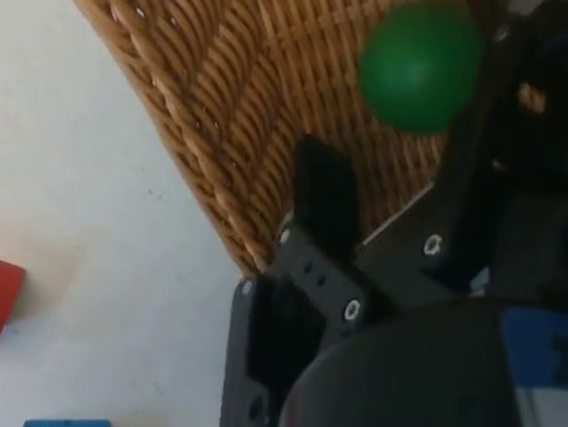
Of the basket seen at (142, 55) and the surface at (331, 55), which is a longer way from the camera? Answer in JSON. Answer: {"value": "surface at (331, 55)"}
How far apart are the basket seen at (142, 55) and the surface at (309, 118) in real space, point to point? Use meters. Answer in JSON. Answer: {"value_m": 0.090}
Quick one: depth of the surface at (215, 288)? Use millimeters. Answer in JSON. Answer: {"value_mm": 409}
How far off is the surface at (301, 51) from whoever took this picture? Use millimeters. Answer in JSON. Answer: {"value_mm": 300}
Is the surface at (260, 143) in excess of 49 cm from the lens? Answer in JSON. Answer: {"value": false}
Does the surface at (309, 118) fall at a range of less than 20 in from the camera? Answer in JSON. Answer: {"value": true}
